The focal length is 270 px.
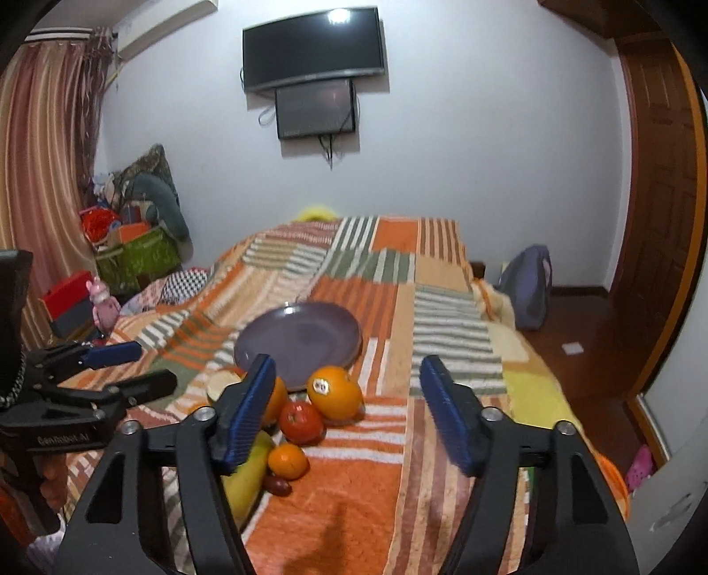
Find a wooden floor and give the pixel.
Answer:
(588, 349)

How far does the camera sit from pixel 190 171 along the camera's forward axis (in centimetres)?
137.1

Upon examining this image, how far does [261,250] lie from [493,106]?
1.38 meters

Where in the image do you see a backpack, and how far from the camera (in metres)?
(526, 287), 1.193 metres

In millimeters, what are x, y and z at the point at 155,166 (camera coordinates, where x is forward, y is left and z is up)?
(1275, 1200, 795)

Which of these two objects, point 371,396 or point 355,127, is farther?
point 355,127

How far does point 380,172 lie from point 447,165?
358 mm

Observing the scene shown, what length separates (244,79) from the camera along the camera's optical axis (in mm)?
1035

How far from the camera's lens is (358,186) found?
4.455 ft

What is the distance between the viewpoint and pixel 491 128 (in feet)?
3.62

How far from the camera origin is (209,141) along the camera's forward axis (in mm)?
1281

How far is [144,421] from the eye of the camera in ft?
0.85

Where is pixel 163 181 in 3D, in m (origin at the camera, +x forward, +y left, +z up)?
(1.340, 1.148, 0.707)

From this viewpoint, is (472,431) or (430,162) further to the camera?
(430,162)

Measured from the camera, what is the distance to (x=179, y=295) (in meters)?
0.90

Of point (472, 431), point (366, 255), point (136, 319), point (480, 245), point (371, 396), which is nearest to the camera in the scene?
point (472, 431)

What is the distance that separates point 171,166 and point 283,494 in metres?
1.86

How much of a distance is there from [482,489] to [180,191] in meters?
1.90

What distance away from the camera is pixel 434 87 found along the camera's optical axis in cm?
104.6
